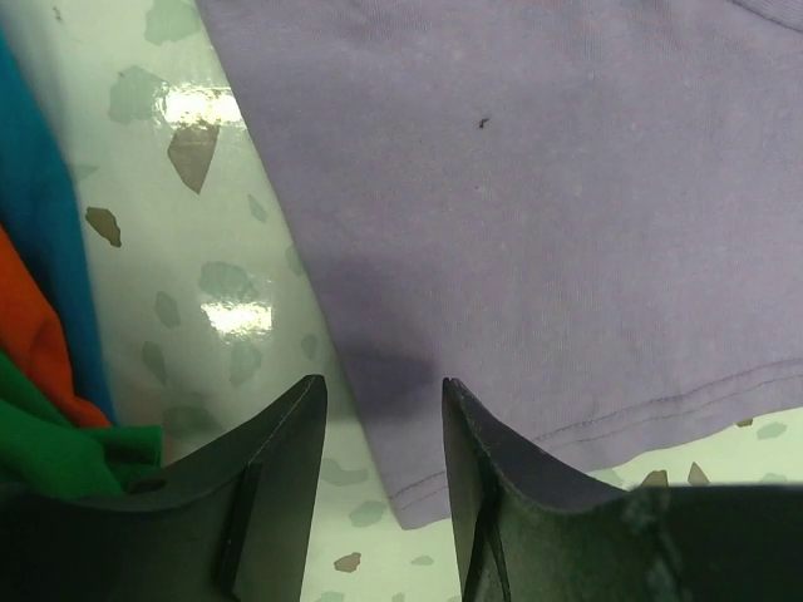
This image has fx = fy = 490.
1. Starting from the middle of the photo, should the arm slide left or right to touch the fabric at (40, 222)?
left
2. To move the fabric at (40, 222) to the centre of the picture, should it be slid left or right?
right
